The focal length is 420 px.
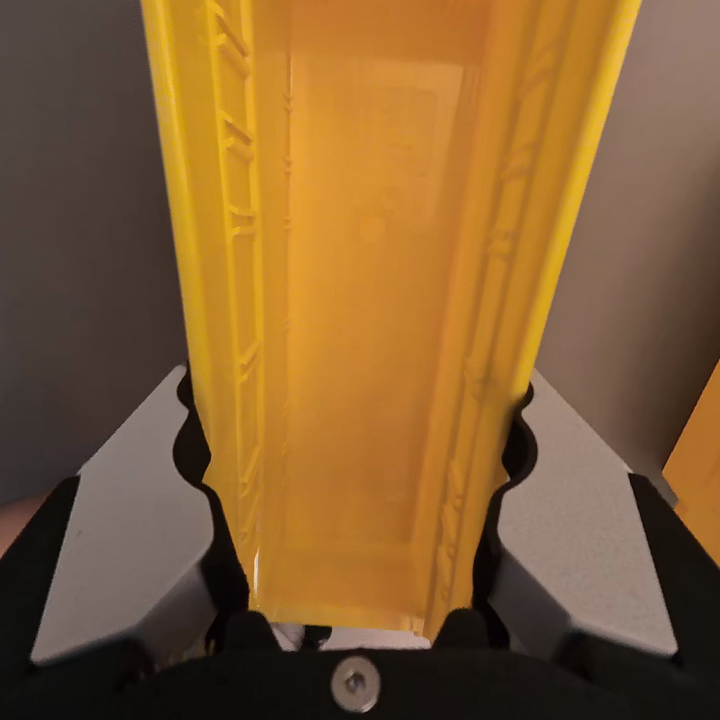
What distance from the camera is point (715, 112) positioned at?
0.261 meters

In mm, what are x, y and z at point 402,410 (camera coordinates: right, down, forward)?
(23, 28, 227)

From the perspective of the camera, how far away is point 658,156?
0.271m

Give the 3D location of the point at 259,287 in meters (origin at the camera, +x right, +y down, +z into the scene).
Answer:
(-0.038, -0.027, 0.165)

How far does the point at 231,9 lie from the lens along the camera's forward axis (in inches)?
5.02

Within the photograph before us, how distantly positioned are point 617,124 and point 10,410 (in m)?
0.537

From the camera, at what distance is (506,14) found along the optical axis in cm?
15.1

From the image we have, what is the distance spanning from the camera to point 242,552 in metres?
0.170

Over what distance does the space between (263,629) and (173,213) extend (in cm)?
9.6

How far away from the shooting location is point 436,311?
0.208 meters

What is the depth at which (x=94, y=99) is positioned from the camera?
0.974 feet

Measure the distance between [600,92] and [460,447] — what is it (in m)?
0.116

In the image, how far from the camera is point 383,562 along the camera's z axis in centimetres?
23.7

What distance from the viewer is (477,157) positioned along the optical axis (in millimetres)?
172

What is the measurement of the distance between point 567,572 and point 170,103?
12.3 cm

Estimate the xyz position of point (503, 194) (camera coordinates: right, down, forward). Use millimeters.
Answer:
(47, -52, 140)
